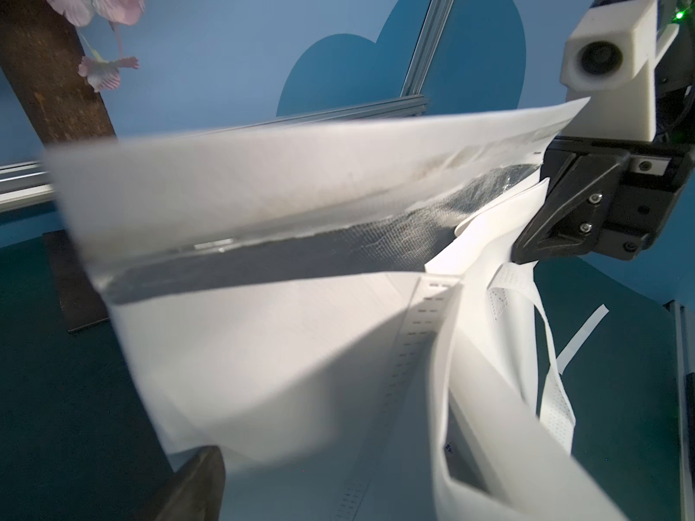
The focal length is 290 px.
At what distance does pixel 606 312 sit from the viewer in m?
0.524

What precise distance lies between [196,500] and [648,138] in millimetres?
291

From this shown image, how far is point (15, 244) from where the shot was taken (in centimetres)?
30.5

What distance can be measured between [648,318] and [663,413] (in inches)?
8.35

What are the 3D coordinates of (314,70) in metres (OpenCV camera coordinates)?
(-0.058, -0.310, 0.528)

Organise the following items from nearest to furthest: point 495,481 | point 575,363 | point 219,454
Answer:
point 495,481, point 219,454, point 575,363

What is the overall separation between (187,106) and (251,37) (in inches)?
5.03

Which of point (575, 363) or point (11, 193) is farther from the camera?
point (575, 363)

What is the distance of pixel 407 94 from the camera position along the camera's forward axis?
0.761 metres

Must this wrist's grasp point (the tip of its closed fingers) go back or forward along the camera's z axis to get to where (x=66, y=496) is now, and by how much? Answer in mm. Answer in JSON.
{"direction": "forward", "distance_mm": 101}

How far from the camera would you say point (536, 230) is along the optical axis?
0.192 meters

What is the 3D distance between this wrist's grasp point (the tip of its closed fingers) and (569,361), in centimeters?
46.8

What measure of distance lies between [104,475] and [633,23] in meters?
0.419

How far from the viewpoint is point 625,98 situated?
183 millimetres

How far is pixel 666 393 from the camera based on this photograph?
1.431ft

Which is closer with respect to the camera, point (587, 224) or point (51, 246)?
point (587, 224)

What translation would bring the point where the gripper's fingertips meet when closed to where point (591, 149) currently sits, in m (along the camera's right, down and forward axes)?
(0.165, -0.125, 0.111)

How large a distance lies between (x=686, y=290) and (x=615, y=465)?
463 millimetres

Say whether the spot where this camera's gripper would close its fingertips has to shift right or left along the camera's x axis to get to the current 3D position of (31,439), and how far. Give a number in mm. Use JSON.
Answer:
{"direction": "left", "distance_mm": 237}

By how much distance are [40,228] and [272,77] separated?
361mm

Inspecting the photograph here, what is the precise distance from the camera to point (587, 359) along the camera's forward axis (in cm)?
43.6

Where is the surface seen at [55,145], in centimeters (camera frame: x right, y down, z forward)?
(-21.3, -7.8, 21.3)

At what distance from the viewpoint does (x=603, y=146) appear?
0.208 metres

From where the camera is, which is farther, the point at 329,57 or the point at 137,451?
the point at 329,57

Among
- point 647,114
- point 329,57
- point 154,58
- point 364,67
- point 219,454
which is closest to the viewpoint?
point 219,454

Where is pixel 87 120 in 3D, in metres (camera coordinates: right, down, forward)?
(-0.190, -0.096, 0.214)

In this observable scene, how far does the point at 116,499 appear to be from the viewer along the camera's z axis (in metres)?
0.198
